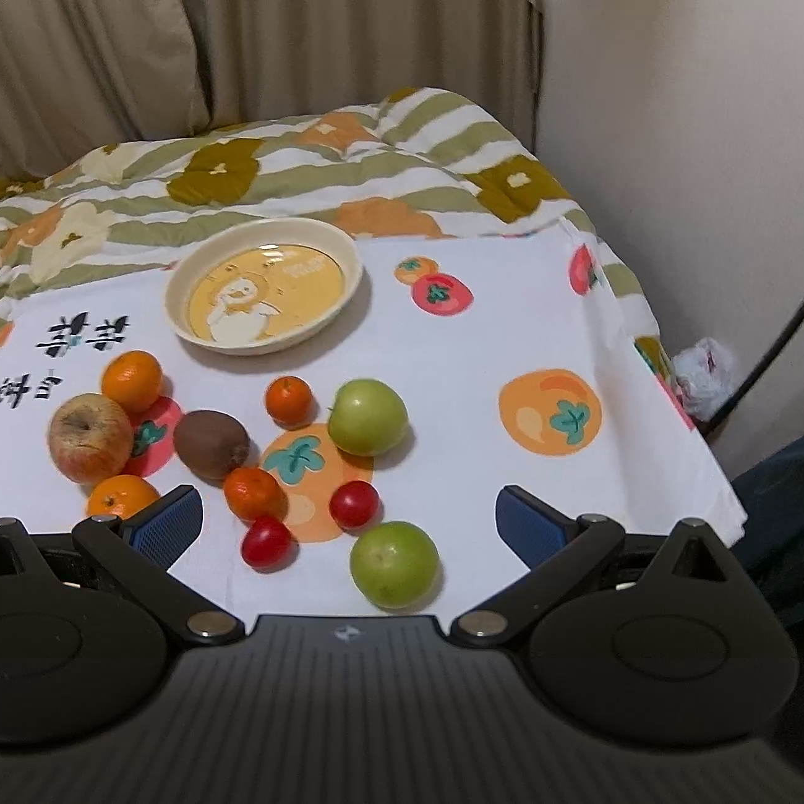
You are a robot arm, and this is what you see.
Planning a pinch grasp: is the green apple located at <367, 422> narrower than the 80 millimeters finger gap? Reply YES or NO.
YES.
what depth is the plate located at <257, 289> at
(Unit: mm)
462
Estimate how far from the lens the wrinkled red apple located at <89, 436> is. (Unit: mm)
301
